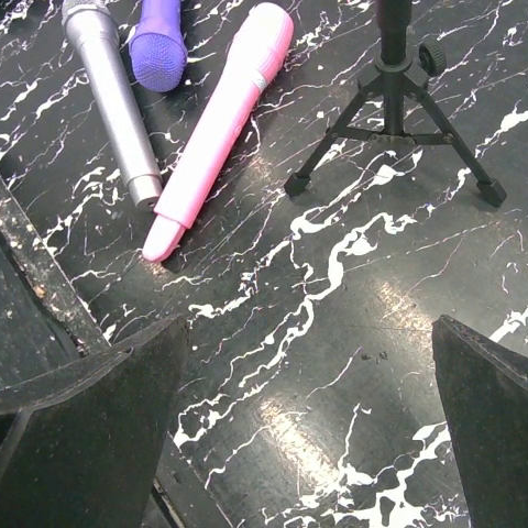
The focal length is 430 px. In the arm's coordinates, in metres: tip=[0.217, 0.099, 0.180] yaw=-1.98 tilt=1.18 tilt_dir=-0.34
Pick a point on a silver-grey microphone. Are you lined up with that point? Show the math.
Silver-grey microphone: pixel (89, 26)
Where the gripper would land, going straight down: (351, 366)
Error right in the image ≈ -0.227 m
Error up in the image ≈ 0.303 m
Image right, in the arm's axes = (cos(yaw), sin(yaw)) = (cos(-1.98), sin(-1.98)) = (-0.398, -0.917)
Image up, in the arm's axes = (-sin(yaw), cos(yaw)) = (0.917, -0.398)
Move = error right · image right + error up · image up = -0.227 · (-0.398, -0.917) + 0.303 · (0.917, -0.398) = (0.368, 0.088) m
New position = tip + move = (0.217, 0.099) + (0.368, 0.088) = (0.585, 0.187) m
Distance to move = √(0.368² + 0.088²) = 0.378 m
Lined up (within 0.02 m)? 0.378 ≥ 0.02, so no
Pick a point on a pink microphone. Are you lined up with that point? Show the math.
Pink microphone: pixel (263, 37)
Where the gripper would land, going straight down: (351, 366)
Error right in the image ≈ -0.061 m
Error up in the image ≈ 0.260 m
Image right, in the arm's axes = (cos(yaw), sin(yaw)) = (cos(-1.98), sin(-1.98)) = (-0.398, -0.917)
Image up, in the arm's axes = (-sin(yaw), cos(yaw)) = (0.917, -0.398)
Move = error right · image right + error up · image up = -0.061 · (-0.398, -0.917) + 0.260 · (0.917, -0.398) = (0.263, -0.048) m
New position = tip + move = (0.217, 0.099) + (0.263, -0.048) = (0.480, 0.051) m
Distance to move = √(0.263² + (-0.048)²) = 0.267 m
Lined up (within 0.02 m)? 0.267 ≥ 0.02, so no
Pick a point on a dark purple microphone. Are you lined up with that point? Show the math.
Dark purple microphone: pixel (158, 52)
Where the gripper would land, going straight down: (351, 366)
Error right in the image ≈ -0.153 m
Error up in the image ≈ 0.261 m
Image right, in the arm's axes = (cos(yaw), sin(yaw)) = (cos(-1.98), sin(-1.98)) = (-0.398, -0.917)
Image up, in the arm's axes = (-sin(yaw), cos(yaw)) = (0.917, -0.398)
Move = error right · image right + error up · image up = -0.153 · (-0.398, -0.917) + 0.261 · (0.917, -0.398) = (0.300, 0.036) m
New position = tip + move = (0.217, 0.099) + (0.300, 0.036) = (0.517, 0.135) m
Distance to move = √(0.300² + 0.036²) = 0.302 m
Lined up (within 0.02 m)? 0.302 ≥ 0.02, so no
